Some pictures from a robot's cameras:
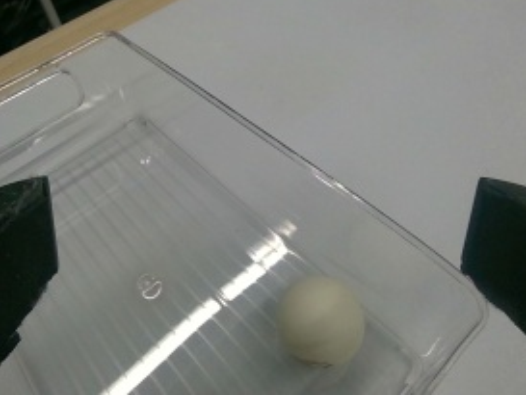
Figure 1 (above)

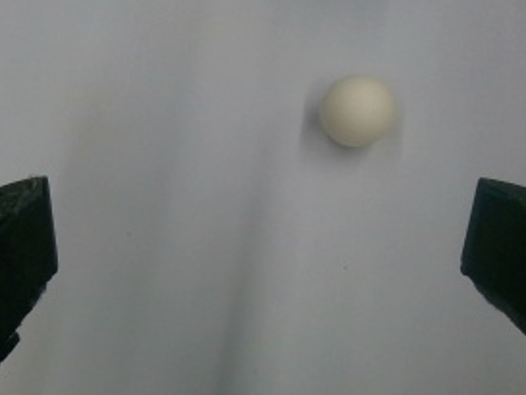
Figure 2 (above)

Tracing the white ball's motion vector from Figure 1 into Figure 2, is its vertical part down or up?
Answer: up
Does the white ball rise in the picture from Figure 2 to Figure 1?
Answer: no
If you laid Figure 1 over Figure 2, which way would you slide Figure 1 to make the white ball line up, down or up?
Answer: up
